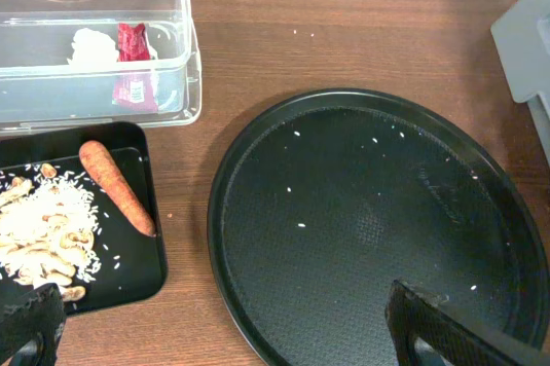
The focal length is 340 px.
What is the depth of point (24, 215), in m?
0.336
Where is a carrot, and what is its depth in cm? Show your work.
Pixel: (96, 156)
Endpoints: (86, 143), (143, 233)
Size in the image = sqrt((143 - 86)**2 + (233 - 143)**2) = 107 px
Actual size ~ 11.3 cm
Distance from the camera = focal length * actual size / size in the image = 340 * 11.3 / 107 = 35.9 cm
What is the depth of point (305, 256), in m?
0.353
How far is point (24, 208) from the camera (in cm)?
34.0
